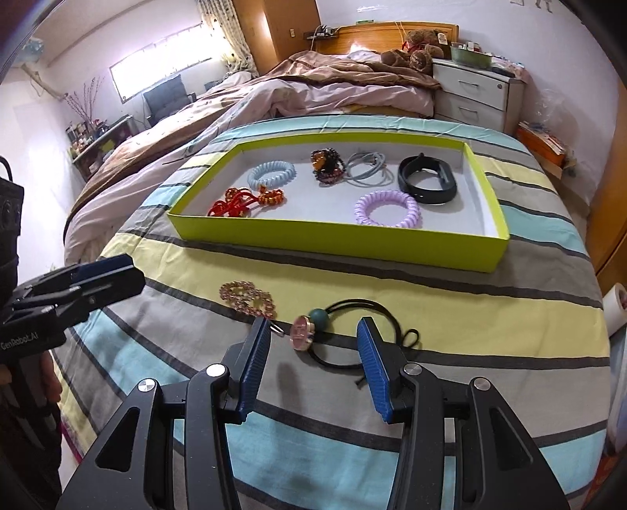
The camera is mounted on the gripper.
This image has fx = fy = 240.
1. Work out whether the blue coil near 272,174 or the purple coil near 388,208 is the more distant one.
blue coil
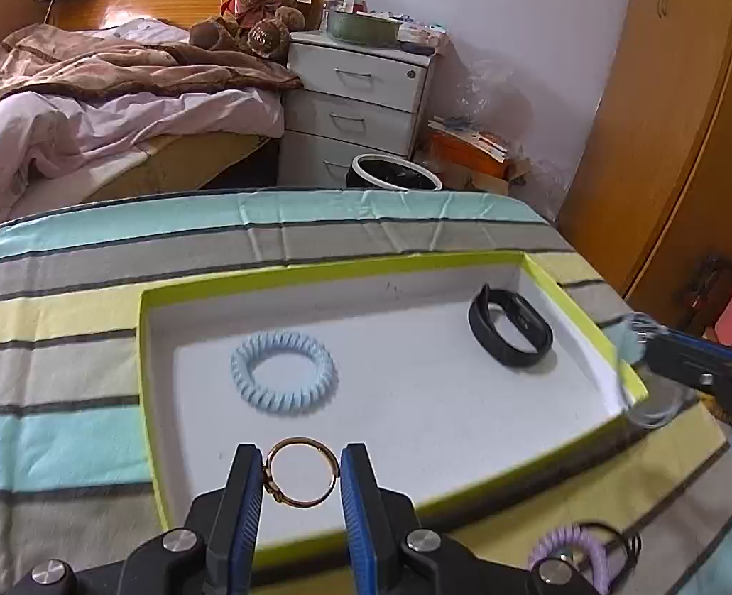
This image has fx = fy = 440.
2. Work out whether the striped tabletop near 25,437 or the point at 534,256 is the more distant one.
point at 534,256
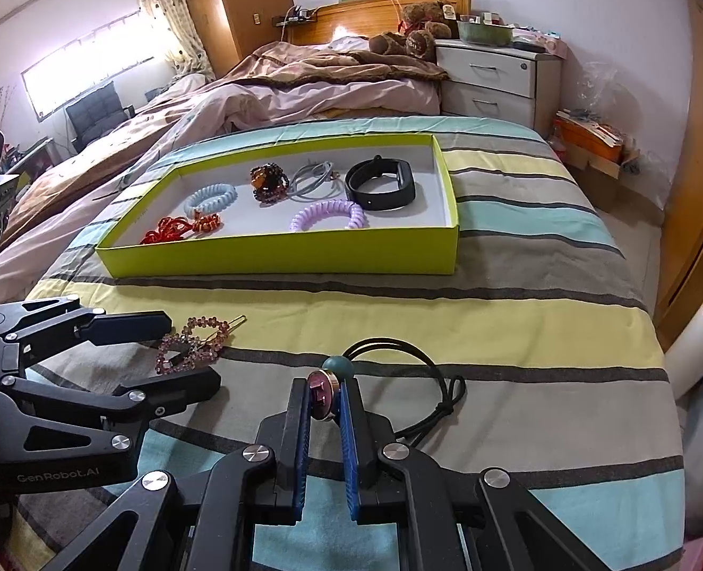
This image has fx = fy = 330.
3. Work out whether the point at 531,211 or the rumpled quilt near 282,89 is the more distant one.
rumpled quilt near 282,89
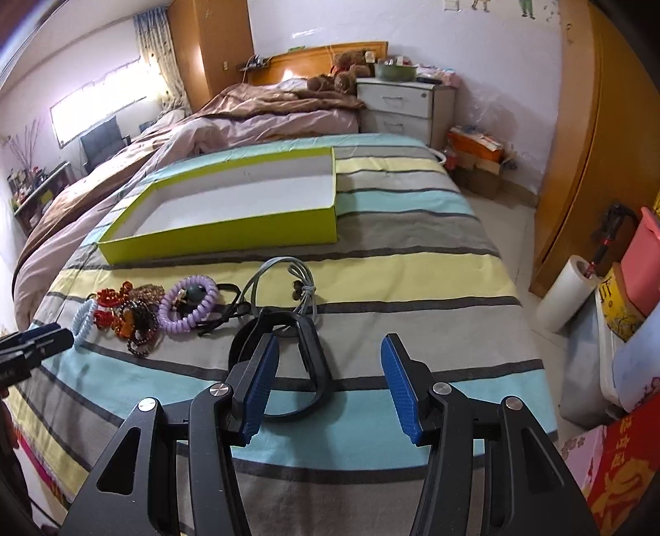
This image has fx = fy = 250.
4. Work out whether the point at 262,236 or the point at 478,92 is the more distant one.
point at 478,92
